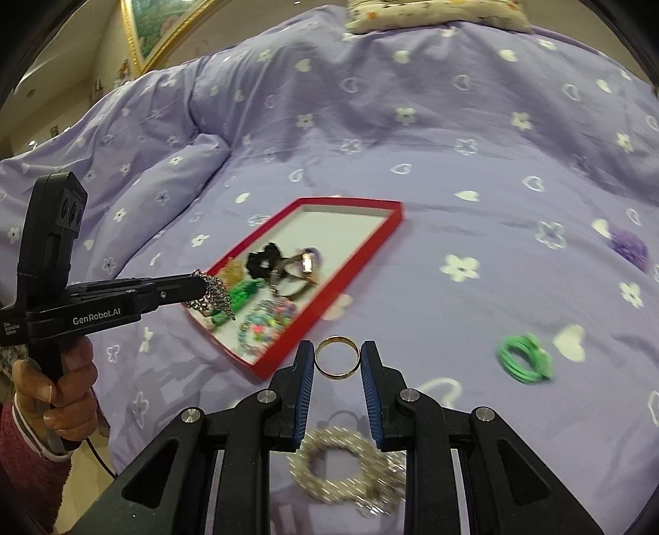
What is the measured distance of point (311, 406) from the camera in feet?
0.597

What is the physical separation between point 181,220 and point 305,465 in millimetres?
689

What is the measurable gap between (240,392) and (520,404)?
0.759ft

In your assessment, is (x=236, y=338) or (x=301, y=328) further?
(x=236, y=338)

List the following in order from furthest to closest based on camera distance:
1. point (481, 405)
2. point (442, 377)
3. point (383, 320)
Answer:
point (383, 320) → point (442, 377) → point (481, 405)

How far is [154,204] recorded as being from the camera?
1.844 feet

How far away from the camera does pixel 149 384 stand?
217mm

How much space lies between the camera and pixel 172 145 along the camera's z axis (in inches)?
28.44

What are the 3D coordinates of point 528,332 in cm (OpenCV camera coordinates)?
(17.2, 4.5, 17.4)

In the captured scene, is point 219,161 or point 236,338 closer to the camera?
point 236,338

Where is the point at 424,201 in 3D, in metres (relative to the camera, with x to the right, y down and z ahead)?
(0.135, -0.122, 0.350)

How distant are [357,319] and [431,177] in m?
0.290

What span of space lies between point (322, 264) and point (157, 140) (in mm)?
889

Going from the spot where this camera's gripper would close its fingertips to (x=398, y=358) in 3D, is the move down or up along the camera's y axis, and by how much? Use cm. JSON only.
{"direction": "down", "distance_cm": 2.6}

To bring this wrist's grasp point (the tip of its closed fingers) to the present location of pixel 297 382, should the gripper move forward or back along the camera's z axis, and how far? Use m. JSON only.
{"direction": "back", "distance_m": 0.042}

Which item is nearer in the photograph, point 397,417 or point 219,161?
point 397,417

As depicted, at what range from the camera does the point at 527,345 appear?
6.23 inches

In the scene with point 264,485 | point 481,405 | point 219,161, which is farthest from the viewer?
point 219,161

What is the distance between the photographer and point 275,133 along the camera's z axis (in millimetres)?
571

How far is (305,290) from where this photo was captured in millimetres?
287

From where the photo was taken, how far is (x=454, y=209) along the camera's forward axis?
0.318 meters

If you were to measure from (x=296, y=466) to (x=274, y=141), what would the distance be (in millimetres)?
679

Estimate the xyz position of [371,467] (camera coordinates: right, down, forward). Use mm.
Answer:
(23, 118, 129)

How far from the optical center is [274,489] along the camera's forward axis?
127 mm

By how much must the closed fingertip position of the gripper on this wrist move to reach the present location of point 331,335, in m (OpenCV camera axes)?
(-0.004, 0.013, 0.105)

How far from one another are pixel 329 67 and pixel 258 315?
1.790 ft

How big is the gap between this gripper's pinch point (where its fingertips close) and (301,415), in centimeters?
5.6
